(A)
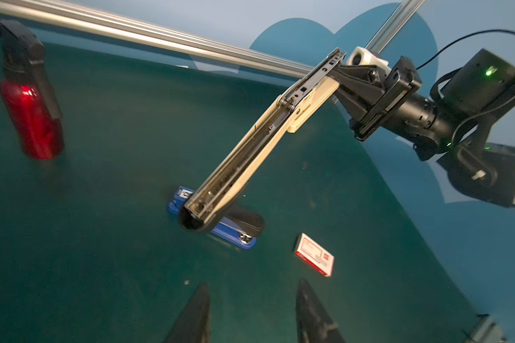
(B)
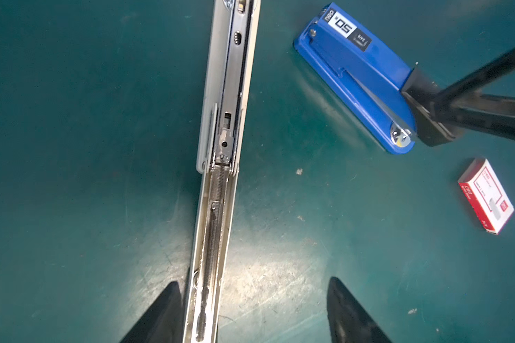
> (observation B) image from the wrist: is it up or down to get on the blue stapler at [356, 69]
up
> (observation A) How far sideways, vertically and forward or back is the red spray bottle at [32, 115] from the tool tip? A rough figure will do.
left by 10 in, then up by 0 in, then forward by 8 in
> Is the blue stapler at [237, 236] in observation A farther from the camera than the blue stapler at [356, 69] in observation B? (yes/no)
yes
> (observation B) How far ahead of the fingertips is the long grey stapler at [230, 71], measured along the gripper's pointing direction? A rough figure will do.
approximately 4 in
